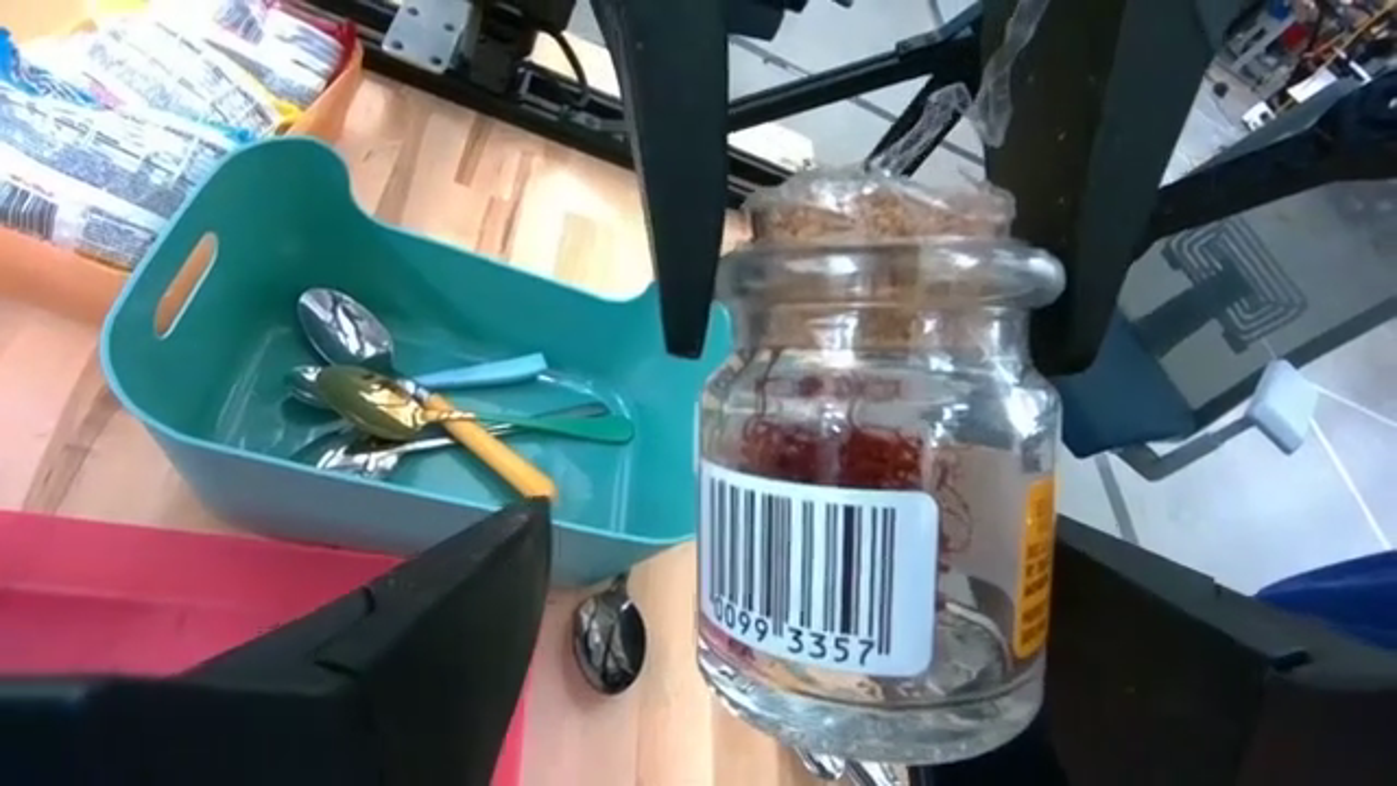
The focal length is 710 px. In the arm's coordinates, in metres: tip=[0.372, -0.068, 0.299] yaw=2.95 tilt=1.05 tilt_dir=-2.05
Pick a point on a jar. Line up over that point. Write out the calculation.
Jar: at (887, 472)
Going straight down, the gripper lands at: (769, 523)
Gap right in the image ≈ -0.012 m, ignoring height (the point only appears right of the landing spot because of the viewpoint)
Gap up in the image ≈ -0.017 m, ignoring height (the point only appears above the landing spot because of the viewpoint)
Image right, in the arm's axes = (cos(yaw), sin(yaw)) = (cos(2.95), sin(2.95)) = (-0.982, 0.190)
Image up, in the arm's axes = (-sin(yaw), cos(yaw)) = (-0.190, -0.982)
Move = gap right · image right + gap up · image up = -0.012 · (-0.982, 0.190) + (-0.017) · (-0.190, -0.982) = (0.015, 0.014) m
Target = tip + move = (0.372, -0.068) + (0.015, 0.014) = (0.387, -0.054) m
Length of the move = √(0.015² + 0.014²) = 0.021 m
Lined up before the move (within 0.02 m)? 0.021 ≥ 0.02, so no
